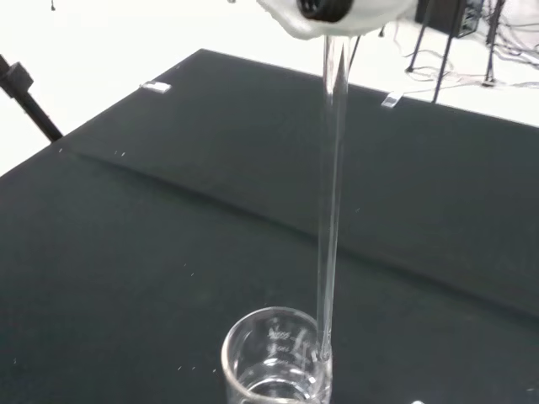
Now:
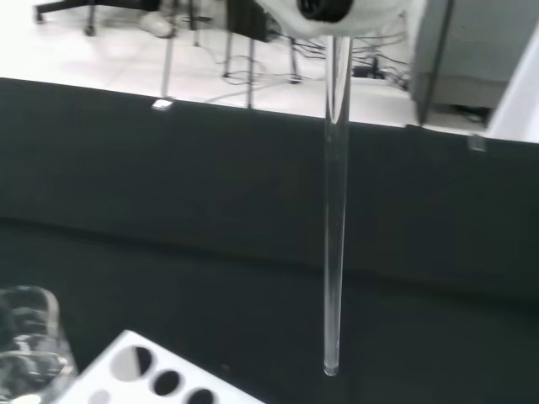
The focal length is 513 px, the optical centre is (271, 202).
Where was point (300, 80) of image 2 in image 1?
[493, 83]
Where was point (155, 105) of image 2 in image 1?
[385, 101]
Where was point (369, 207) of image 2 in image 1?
out of view
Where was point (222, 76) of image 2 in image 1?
[406, 70]
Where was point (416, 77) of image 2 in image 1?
out of view
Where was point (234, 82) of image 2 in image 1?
[418, 78]
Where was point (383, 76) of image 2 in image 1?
out of view
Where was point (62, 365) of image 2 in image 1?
out of view
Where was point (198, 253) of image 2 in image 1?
[444, 288]
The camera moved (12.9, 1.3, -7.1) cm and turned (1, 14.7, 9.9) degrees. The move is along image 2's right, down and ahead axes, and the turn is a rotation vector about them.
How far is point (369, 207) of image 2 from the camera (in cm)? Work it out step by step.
Match in image 1: out of view, so can't triangulate
Depth ≈ 66.1 cm
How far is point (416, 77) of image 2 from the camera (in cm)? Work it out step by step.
Match in image 1: out of view, so can't triangulate
Depth ≈ 225.6 cm
